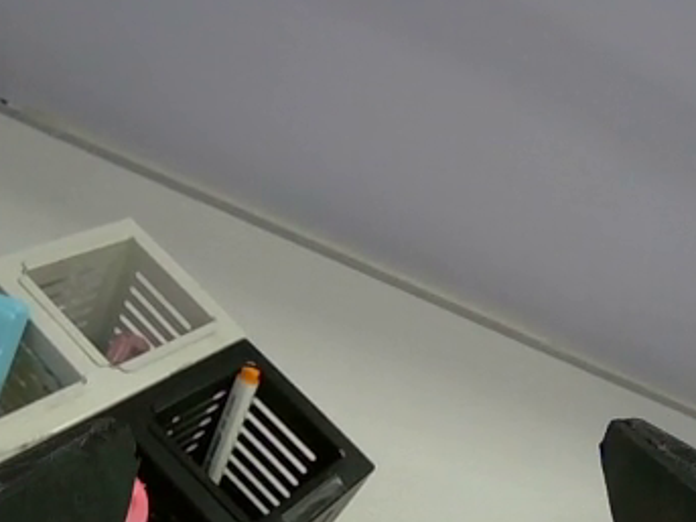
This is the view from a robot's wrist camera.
**Question:** Estimate the distance between the camera and pixel (483, 388).
**Answer:** It's 73.5 cm away.

**Question:** Measure pixel (337, 458) to pixel (289, 25), straight line.
**Answer:** It's about 42.4 cm.

**Question:** Distance of pixel (406, 248) from the lens?
**Answer:** Around 83.1 cm.

**Question:** Can you measure pixel (82, 9) to pixel (406, 248)?
**Answer:** ~37.1 cm

**Question:** I want to know how far pixel (477, 295) is from the camera.
**Answer:** Around 85.6 cm.

**Question:** Tell me the distance between pixel (477, 295) and pixel (47, 468).
**Answer:** 76.3 cm

